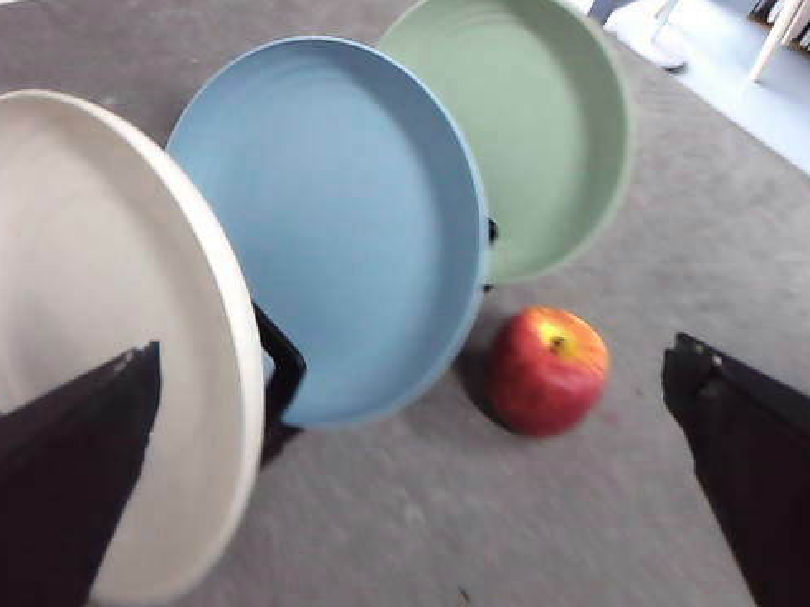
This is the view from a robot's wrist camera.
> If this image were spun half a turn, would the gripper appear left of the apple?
no
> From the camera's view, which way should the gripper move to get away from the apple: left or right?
left
